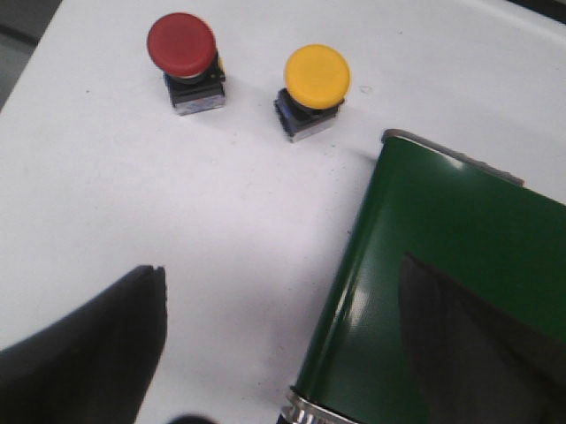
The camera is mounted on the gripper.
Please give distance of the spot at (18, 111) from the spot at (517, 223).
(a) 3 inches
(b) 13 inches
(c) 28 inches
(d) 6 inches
(b) 13 inches

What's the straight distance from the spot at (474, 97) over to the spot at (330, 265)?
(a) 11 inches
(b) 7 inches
(b) 7 inches

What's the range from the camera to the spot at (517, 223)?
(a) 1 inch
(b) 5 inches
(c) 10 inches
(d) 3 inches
(c) 10 inches

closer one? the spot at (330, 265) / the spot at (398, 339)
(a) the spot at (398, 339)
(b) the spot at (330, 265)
(a) the spot at (398, 339)

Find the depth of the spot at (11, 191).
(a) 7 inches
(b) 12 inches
(b) 12 inches

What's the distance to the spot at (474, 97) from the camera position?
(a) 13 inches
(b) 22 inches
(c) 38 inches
(a) 13 inches

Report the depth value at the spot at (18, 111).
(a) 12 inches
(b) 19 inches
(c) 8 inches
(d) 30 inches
(a) 12 inches

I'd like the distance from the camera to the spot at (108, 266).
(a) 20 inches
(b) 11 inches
(b) 11 inches

